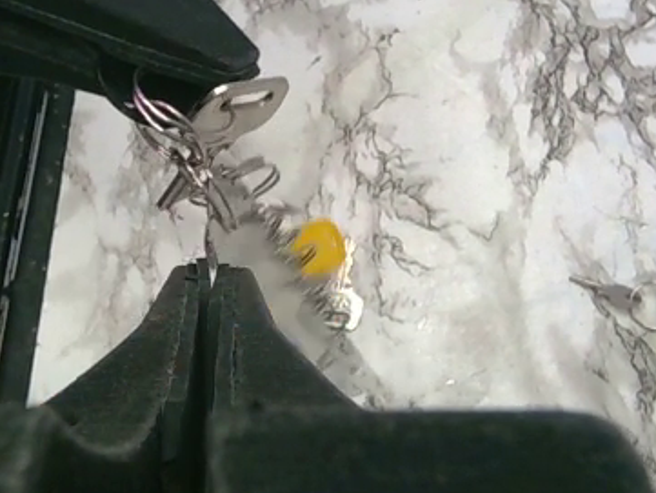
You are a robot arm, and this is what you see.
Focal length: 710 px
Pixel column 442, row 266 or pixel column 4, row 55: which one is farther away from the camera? pixel column 442, row 266
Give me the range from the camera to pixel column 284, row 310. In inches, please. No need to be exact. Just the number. 15
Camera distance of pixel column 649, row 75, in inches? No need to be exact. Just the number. 17
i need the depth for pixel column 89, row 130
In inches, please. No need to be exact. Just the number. 18
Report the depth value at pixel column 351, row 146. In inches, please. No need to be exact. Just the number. 17
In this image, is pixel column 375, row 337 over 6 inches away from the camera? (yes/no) Yes.
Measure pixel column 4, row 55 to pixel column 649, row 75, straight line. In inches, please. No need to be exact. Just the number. 15
